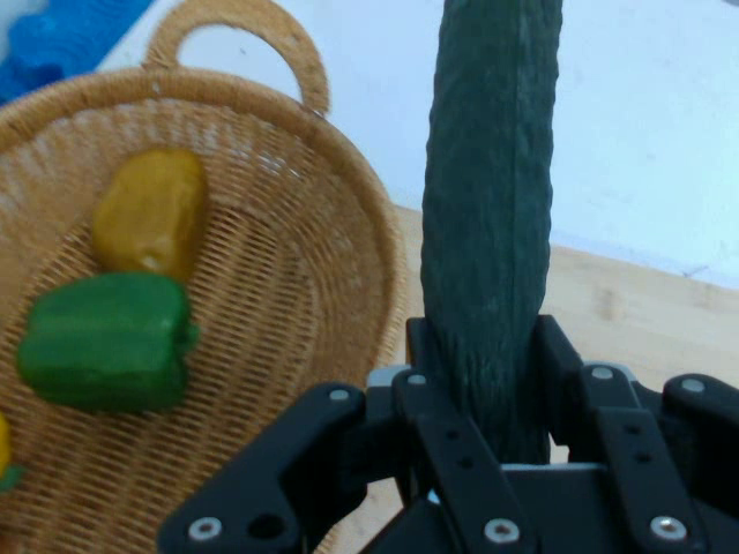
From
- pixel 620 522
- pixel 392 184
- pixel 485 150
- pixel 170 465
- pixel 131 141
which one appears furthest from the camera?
pixel 392 184

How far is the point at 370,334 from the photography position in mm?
373

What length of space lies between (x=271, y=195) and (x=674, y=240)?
0.275 meters

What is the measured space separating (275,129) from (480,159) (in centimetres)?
26.4

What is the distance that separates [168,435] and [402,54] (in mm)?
325

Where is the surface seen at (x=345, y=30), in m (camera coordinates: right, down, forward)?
(-0.019, -0.188, 0.538)

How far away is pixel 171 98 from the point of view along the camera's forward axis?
415 millimetres

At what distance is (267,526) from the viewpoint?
104 millimetres

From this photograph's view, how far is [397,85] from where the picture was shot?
1.705 feet

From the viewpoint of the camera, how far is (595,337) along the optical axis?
0.435m

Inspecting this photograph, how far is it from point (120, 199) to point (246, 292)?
89mm

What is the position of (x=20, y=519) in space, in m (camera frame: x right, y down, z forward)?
(-0.180, 0.126, 0.362)

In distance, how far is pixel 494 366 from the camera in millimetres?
173

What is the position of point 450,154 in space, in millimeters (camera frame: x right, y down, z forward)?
(20, -31, 177)

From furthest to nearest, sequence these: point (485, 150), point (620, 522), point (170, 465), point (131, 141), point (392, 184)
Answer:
1. point (392, 184)
2. point (131, 141)
3. point (170, 465)
4. point (485, 150)
5. point (620, 522)

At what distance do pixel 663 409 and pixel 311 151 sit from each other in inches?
11.77

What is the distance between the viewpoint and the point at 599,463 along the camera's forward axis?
11.9cm

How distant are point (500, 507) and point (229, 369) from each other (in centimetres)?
32.1

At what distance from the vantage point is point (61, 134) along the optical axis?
0.412 metres

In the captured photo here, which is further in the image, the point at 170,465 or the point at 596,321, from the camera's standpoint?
the point at 596,321

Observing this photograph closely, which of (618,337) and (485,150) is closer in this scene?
(485,150)

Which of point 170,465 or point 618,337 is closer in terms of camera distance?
point 170,465

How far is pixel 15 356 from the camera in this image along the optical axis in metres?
0.342
